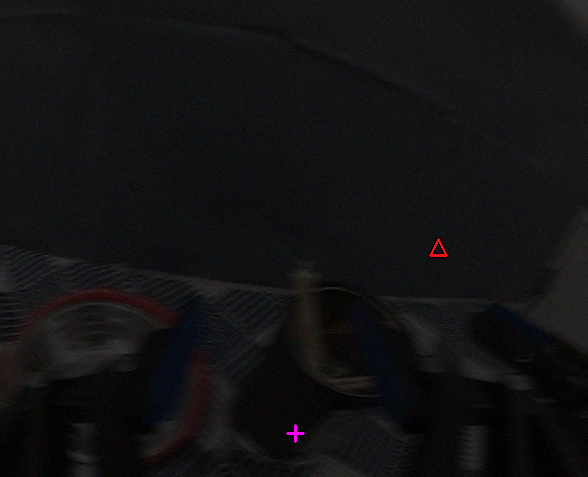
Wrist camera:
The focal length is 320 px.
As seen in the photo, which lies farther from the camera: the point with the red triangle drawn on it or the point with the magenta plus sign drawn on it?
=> point with the red triangle drawn on it
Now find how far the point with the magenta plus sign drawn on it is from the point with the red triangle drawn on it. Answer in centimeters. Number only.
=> 37.3
